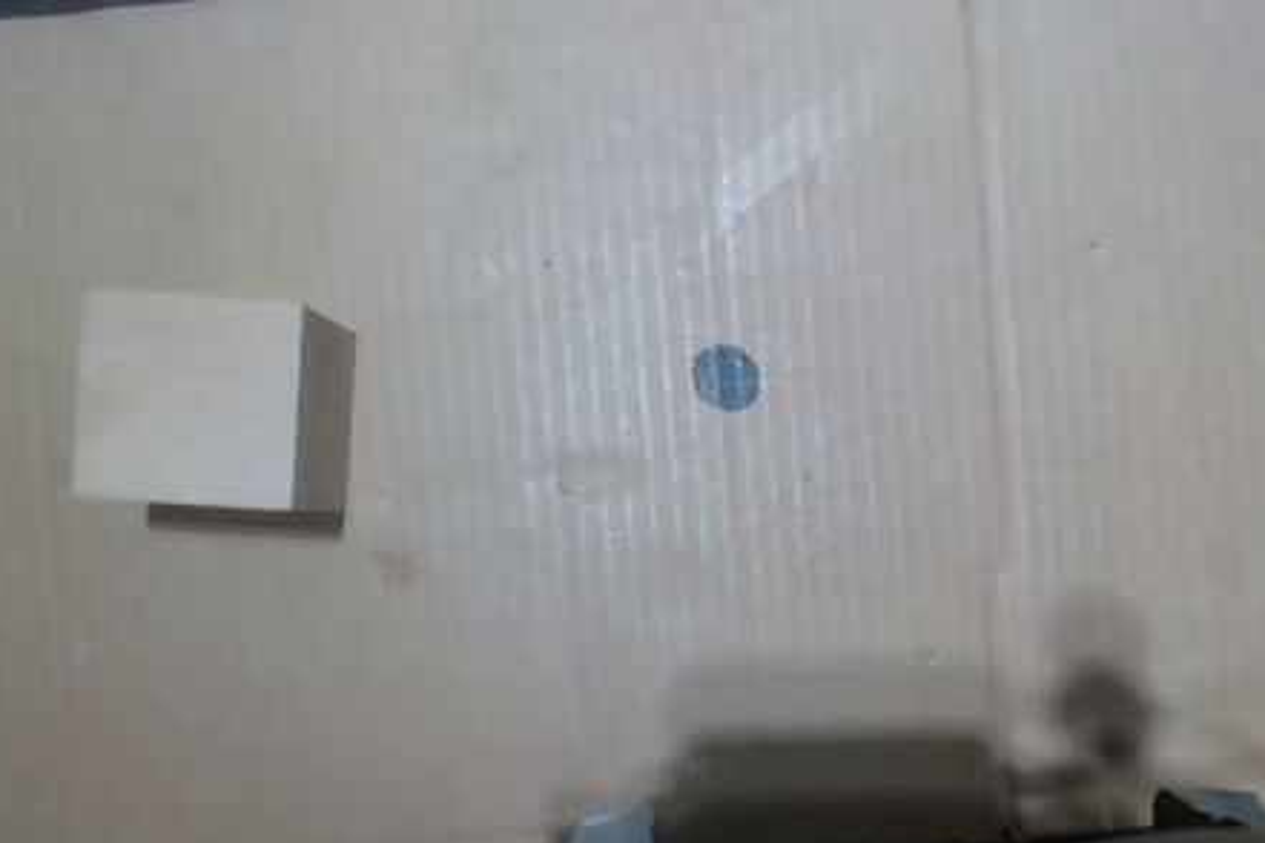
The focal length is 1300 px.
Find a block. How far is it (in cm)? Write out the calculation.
Location: (216, 374)
Endpoints: (79, 392), (351, 411)
Span in the image = √((351 − 79)² + (411 − 392)²) = 273 px
True span ≈ 7.8 cm
Distance = focal length × true span ÷ span in the image = 1300 × 7.8 ÷ 273 = 37.1 cm
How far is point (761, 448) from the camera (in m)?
0.42
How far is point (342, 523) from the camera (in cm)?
41.8
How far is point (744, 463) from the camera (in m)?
0.42
